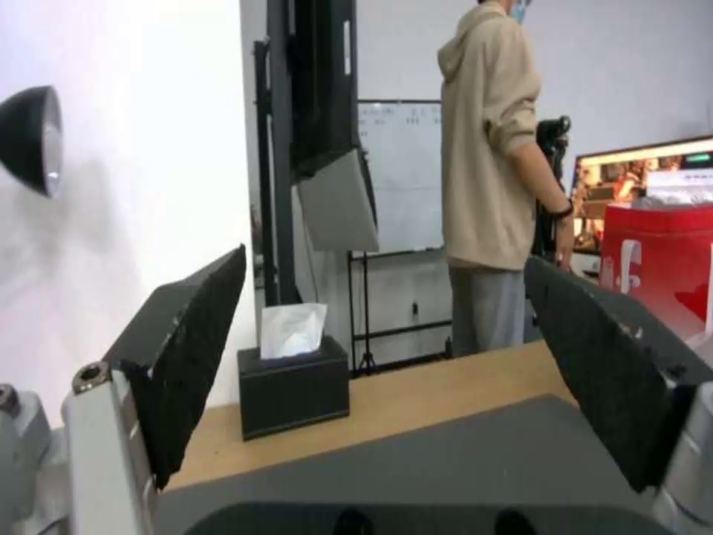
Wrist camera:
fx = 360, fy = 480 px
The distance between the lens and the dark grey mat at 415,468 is five hundred forty-seven millimetres.
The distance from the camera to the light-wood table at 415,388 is eight hundred eight millimetres.
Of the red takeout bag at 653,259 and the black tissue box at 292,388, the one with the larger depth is the black tissue box.
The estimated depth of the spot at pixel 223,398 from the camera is seven hundred eighty-four millimetres.
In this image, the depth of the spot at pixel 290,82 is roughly nine hundred thirty-seven millimetres.
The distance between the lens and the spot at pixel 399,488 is five hundred nine millimetres.
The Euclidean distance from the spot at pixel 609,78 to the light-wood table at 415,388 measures three thousand nine hundred ninety-eight millimetres.
